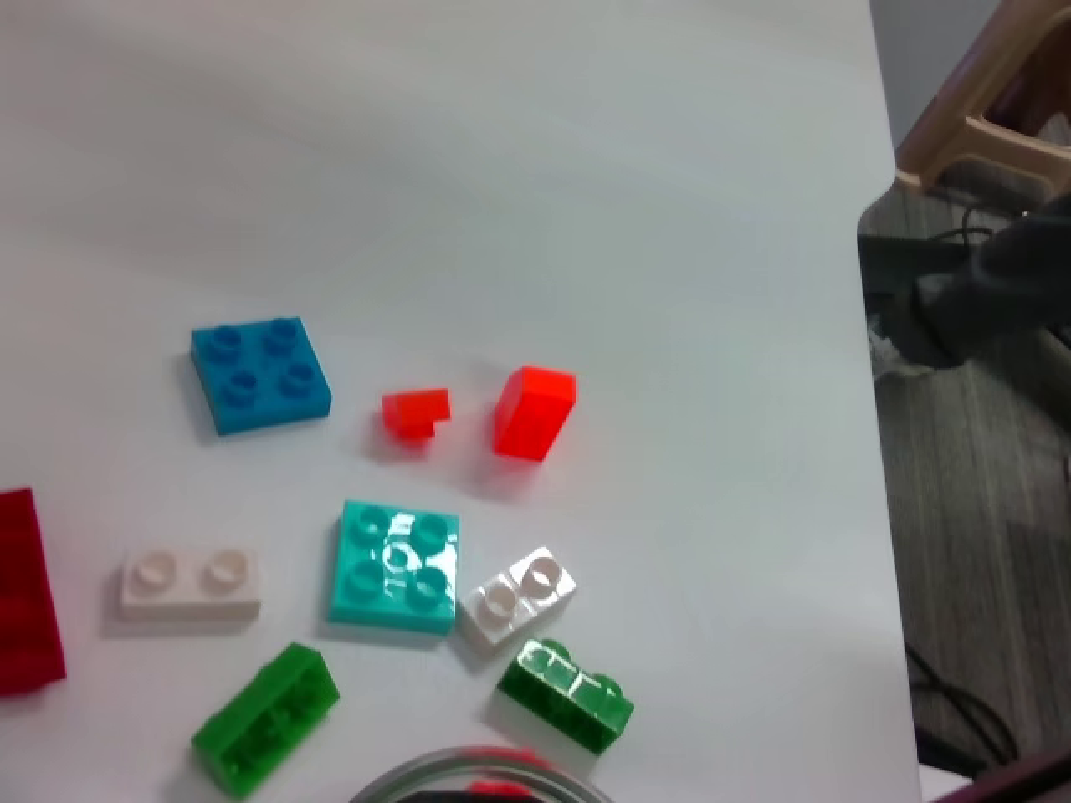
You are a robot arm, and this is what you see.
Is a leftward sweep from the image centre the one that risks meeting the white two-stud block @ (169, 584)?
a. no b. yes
b
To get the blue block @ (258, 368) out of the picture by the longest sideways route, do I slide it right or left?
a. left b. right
b
